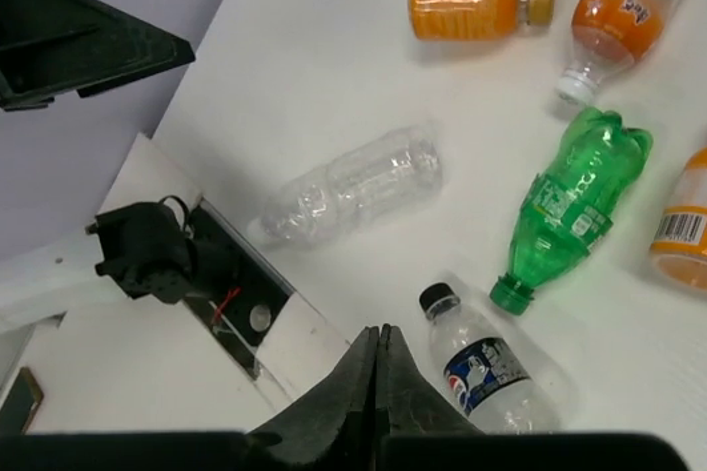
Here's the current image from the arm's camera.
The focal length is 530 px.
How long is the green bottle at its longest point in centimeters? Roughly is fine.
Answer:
16 centimetres
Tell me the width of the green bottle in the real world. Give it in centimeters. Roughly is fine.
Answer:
6 centimetres
